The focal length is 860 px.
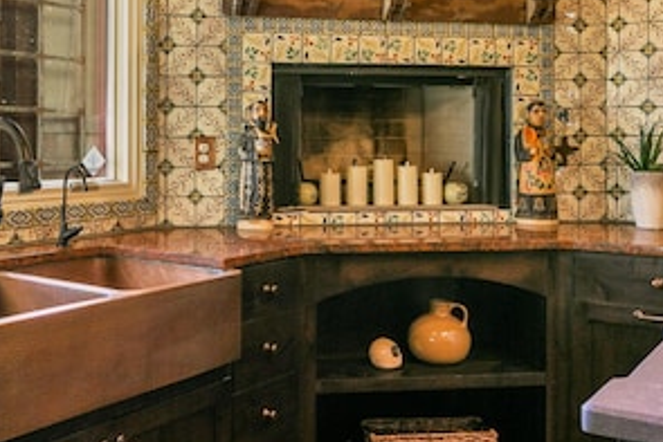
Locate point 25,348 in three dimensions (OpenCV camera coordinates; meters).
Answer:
(-0.64, 0.27, 1.79)

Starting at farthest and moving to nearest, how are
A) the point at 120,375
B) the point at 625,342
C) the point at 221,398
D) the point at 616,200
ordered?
the point at 616,200, the point at 625,342, the point at 221,398, the point at 120,375

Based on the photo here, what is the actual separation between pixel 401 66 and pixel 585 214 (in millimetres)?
958

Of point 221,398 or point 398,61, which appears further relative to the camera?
point 398,61

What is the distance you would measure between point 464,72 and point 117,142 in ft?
4.47

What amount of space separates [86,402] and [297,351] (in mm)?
950

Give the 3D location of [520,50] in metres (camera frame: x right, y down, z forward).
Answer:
(0.73, -0.67, 3.40)

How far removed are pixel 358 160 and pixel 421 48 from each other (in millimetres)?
531

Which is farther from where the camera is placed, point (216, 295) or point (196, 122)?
point (196, 122)

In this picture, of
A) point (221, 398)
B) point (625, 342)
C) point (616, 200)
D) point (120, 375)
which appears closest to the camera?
point (120, 375)

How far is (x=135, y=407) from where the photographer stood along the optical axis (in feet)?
7.04

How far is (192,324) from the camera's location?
7.44 ft

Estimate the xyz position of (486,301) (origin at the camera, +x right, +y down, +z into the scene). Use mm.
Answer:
(584, 301, 3421)

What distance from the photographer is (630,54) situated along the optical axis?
138 inches

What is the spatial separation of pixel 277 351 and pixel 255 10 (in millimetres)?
1226

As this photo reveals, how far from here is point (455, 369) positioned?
308 centimetres

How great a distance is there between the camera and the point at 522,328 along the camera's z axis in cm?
325

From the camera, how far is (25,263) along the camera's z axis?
2.37m

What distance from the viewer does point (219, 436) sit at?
2450 mm

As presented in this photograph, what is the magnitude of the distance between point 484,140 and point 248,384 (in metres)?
1.47

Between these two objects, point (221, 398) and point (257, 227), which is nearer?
point (221, 398)

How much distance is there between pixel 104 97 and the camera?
9.91 ft

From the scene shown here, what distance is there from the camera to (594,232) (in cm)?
321
